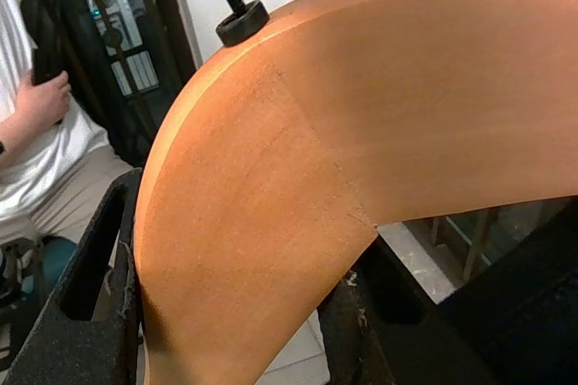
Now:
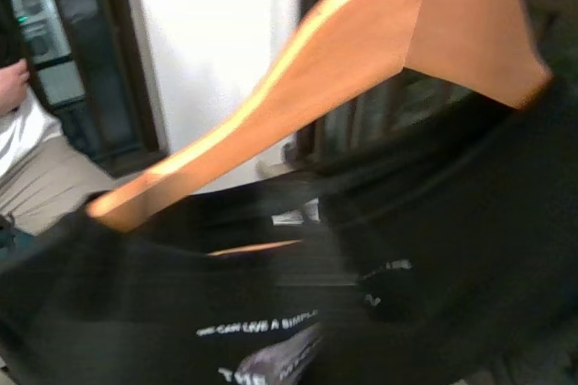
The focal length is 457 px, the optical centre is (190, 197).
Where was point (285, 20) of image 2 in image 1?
hidden
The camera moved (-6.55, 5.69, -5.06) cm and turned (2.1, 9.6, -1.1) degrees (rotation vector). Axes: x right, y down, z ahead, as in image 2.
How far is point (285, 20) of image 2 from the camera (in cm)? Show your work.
Match in image 1: hidden, so can't triangulate
Depth by eye ~ 128.9 cm
